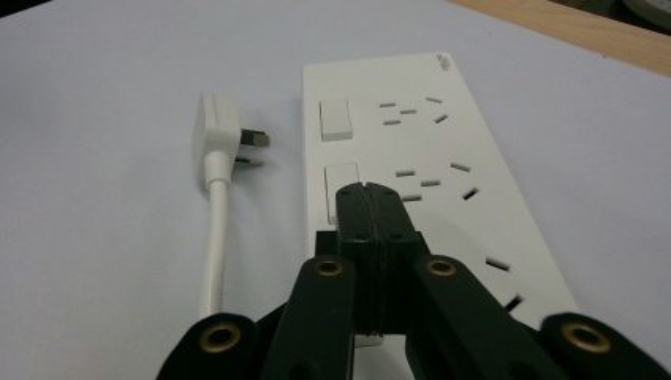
Q: Is the separation between the white power strip near (443, 159) and the camera under 8 cm?
A: No.
Q: How far is pixel (352, 195) from where the picture was taken?
A: 9.9 cm.
Q: the camera and pixel (220, 138) more than 30 cm apart?
A: No.
Q: How far off is pixel (46, 342) from whoever took this picture?
A: 13.5 cm.
Q: Let me check the distance from pixel (272, 34) to the white power strip near (443, 159).
A: 18.6 cm.
Q: Pixel (567, 122) is how far from the camera?
A: 18.9 cm.
Q: what's the real distance pixel (203, 144) to pixel (567, 122)
A: 19.2 cm.
